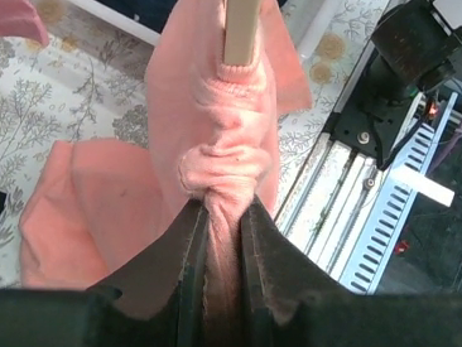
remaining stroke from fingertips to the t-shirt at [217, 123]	0.7 centimetres
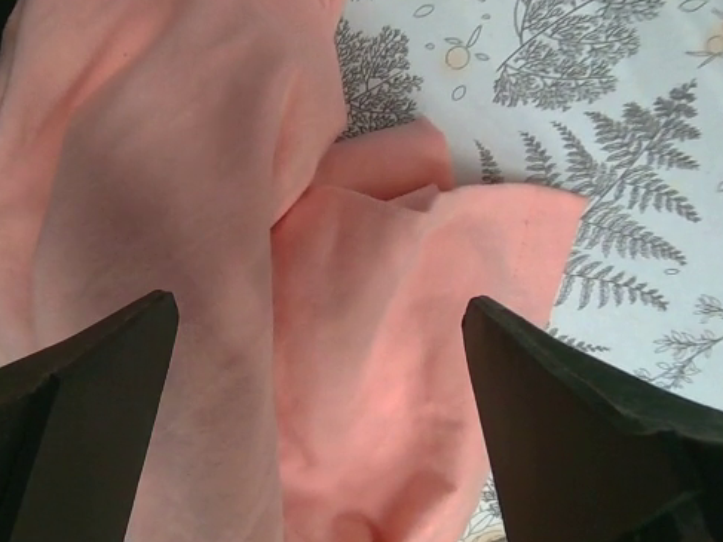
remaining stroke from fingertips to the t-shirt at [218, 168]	4.2 centimetres
